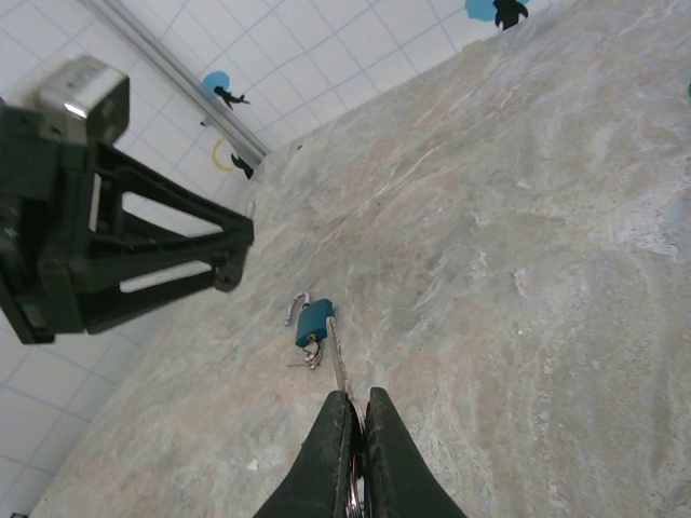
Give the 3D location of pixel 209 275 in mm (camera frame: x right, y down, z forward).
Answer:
(-75, 9, 228)

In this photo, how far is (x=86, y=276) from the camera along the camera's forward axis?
15.8 cm

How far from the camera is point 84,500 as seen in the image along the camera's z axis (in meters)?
0.48

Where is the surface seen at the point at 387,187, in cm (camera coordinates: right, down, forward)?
(4.1, -8.0, 46.6)

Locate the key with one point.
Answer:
(336,354)

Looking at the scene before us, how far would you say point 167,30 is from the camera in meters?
0.77

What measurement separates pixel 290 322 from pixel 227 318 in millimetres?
139

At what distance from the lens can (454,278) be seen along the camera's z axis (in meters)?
0.31

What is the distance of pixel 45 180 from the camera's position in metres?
0.15

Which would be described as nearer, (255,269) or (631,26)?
(631,26)

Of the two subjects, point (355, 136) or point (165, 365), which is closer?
point (165, 365)

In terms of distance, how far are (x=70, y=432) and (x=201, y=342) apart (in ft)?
1.02

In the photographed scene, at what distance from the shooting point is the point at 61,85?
196mm

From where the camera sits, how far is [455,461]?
0.749 feet

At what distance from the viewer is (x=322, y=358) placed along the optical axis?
0.36 meters

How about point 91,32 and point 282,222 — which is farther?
point 91,32

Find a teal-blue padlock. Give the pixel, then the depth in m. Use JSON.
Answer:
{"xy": [314, 319], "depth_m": 0.373}

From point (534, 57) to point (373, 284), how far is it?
0.29 m

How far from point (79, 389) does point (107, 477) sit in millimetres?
235
